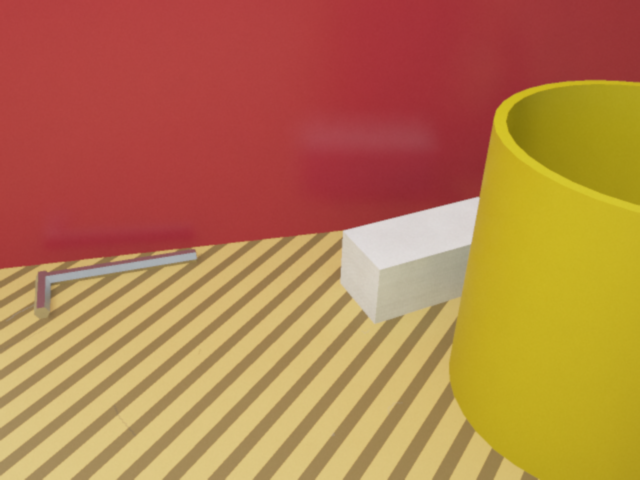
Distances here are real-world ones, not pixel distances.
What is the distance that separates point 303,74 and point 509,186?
10.7 cm

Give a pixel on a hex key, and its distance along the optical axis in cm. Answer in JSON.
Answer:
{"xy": [101, 272], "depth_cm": 24.1}

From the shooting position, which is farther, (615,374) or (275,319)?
(275,319)

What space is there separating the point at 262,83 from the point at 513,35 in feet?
0.319

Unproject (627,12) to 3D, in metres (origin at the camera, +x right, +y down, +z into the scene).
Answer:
(0.119, -0.088, 0.250)

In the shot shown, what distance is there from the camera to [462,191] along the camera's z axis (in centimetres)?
27.9

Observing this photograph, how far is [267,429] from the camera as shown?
0.185 m

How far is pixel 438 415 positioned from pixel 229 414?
62mm

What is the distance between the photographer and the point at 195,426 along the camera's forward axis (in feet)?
0.610

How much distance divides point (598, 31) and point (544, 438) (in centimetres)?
16.6

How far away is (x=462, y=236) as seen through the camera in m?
0.230

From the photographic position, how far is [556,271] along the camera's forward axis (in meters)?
0.144

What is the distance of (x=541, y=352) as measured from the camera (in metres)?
0.156

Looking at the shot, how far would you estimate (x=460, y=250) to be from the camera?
225 millimetres

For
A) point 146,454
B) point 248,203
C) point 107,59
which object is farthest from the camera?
point 248,203

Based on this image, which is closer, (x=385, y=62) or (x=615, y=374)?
(x=615, y=374)

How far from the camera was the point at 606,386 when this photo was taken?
149mm

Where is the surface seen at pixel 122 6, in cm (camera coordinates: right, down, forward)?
(-6.3, -7.5, 20.6)
